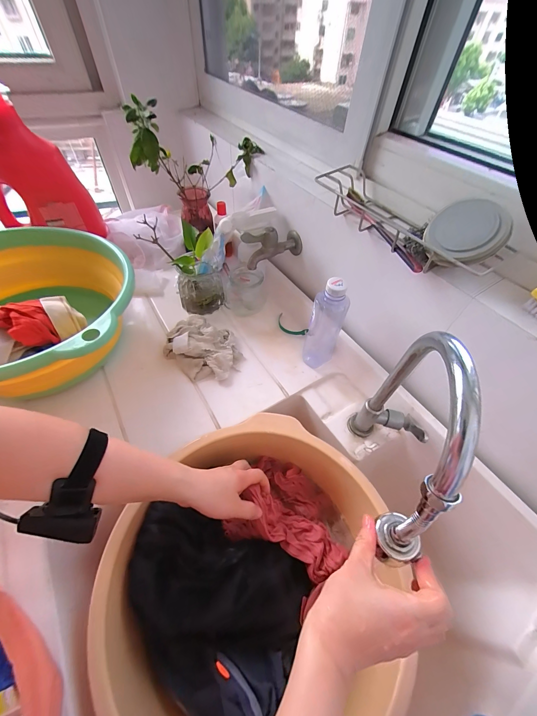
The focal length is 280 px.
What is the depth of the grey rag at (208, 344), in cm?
54.3
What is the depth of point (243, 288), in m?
0.57
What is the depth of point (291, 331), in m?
0.60
